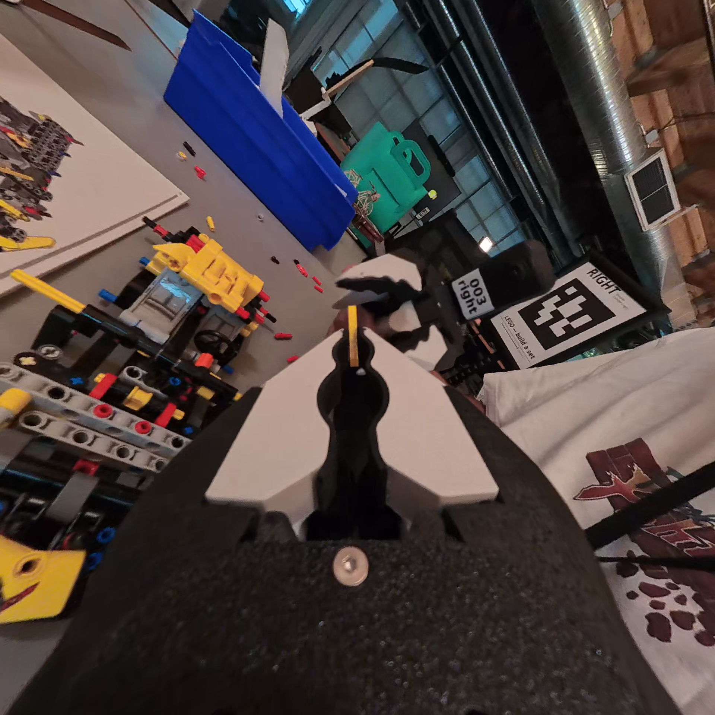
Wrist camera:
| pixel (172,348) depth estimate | 15 cm |
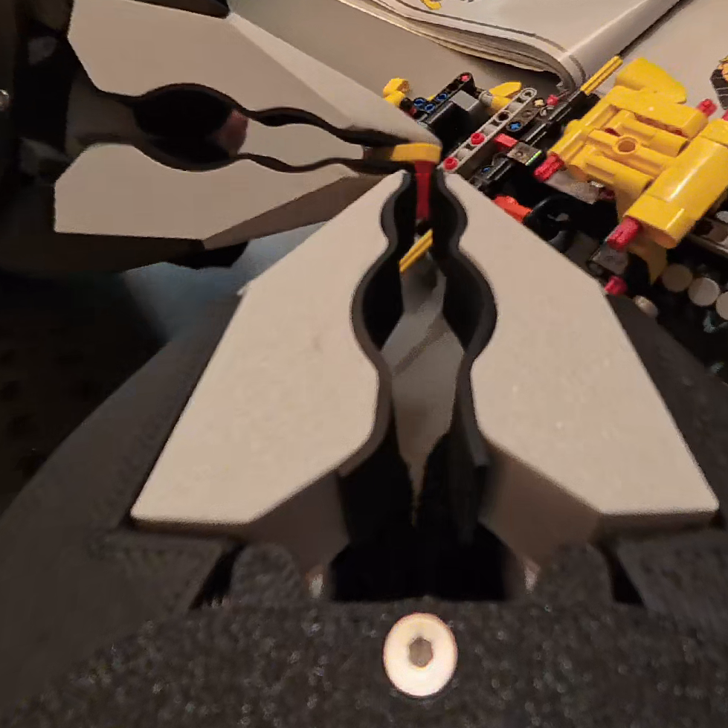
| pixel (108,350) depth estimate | 26 cm |
